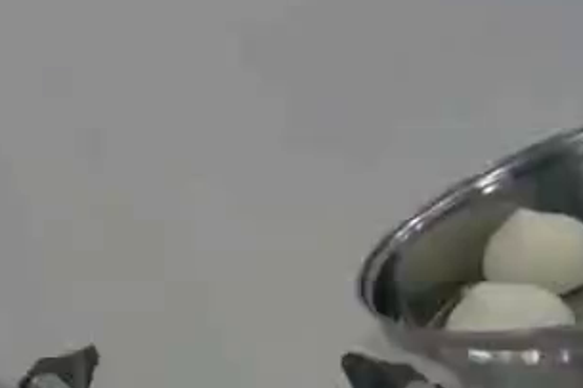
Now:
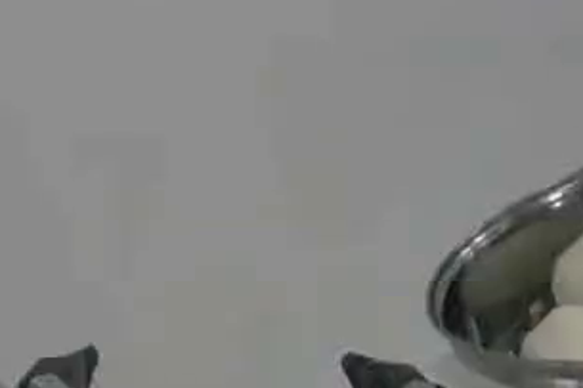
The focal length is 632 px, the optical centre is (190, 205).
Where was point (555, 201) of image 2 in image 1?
[488, 186]
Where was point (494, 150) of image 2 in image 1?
[440, 136]
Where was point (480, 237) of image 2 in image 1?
[415, 220]
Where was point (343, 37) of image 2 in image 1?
[294, 24]
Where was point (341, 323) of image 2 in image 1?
[292, 306]
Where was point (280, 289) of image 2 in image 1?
[233, 272]
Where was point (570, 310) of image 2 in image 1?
[494, 287]
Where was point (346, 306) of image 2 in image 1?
[298, 289]
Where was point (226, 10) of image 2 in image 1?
out of view
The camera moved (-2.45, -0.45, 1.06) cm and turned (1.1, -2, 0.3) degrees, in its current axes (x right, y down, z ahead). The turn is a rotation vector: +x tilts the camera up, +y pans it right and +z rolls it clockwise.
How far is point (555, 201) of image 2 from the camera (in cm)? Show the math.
Match in image 1: (488, 186)
Lens distortion: small
Without the rotation = (488, 186) rotated by (-1.1, 2, -0.3) degrees = (515, 196)
Shift in x = 515 - 555 = -40 px
Pixels from centre = 515 - 190 = 325 px
Depth = (focal length * move right - pixels from centre * move ahead) / shift = (632 * (-2.45) - 325 * 1.06) / (-40) = (-1548.4 - 344.5) / (-40) = -1892.9 / (-40) = 47.3 cm
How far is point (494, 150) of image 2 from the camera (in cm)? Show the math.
Match in image 1: (440, 136)
Lens distortion: small
Without the rotation = (440, 136) rotated by (-1.1, 2, -0.3) degrees = (465, 146)
Shift in x = 465 - 494 = -29 px
Pixels from centre = 465 - 190 = 275 px
Depth = (focal length * move right - pixels from centre * move ahead) / shift = (632 * (-2.45) - 275 * 1.06) / (-29) = (-1548.4 - 291.5) / (-29) = -1839.9 / (-29) = 63.4 cm
